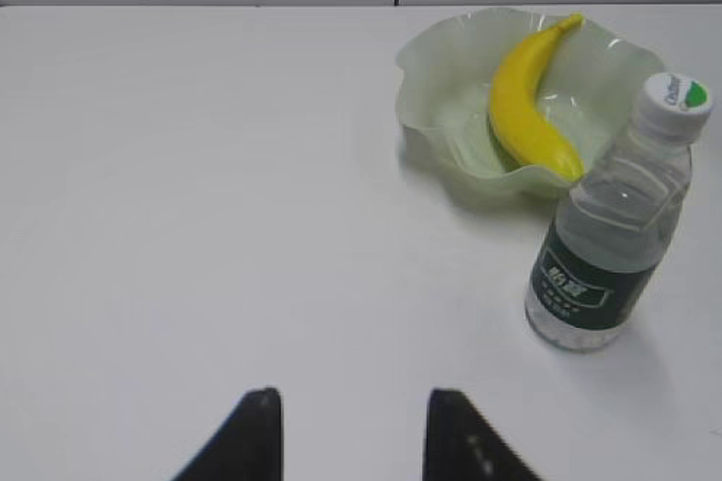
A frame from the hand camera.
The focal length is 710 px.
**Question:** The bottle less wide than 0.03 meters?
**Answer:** No

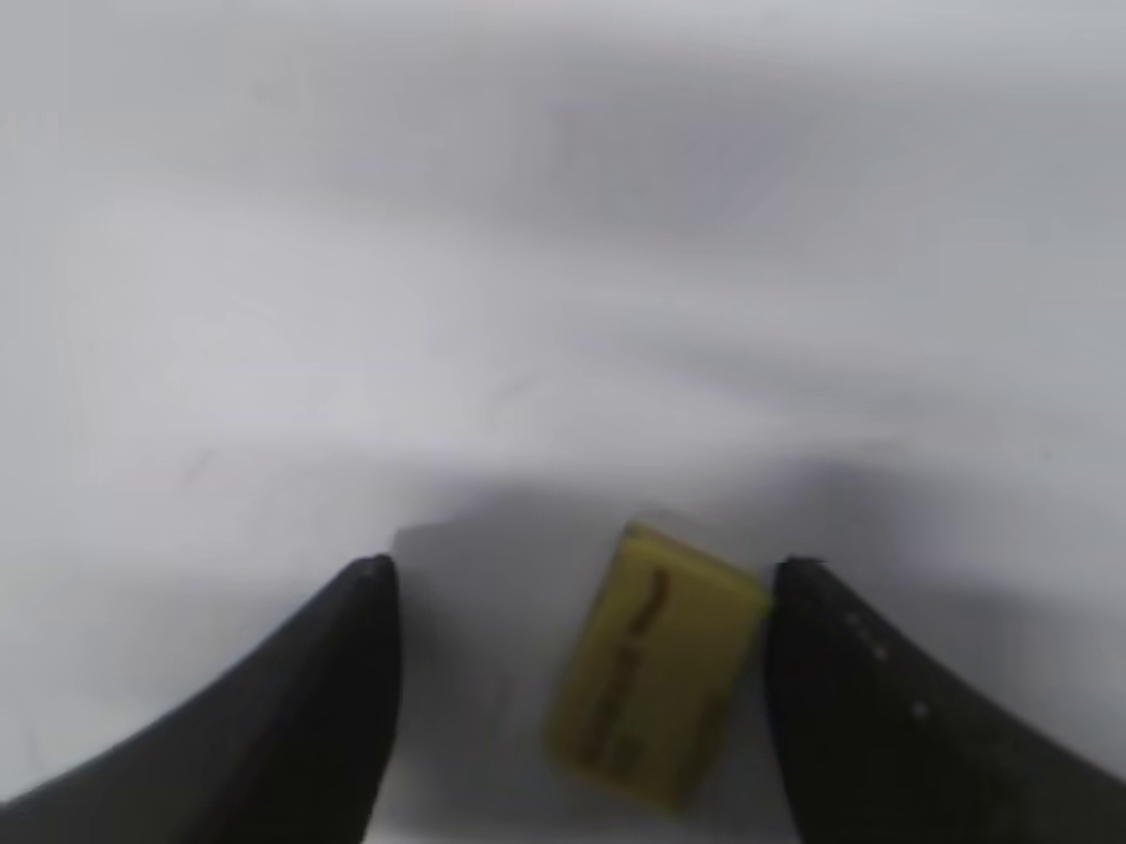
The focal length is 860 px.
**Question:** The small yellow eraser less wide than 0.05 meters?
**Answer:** Yes

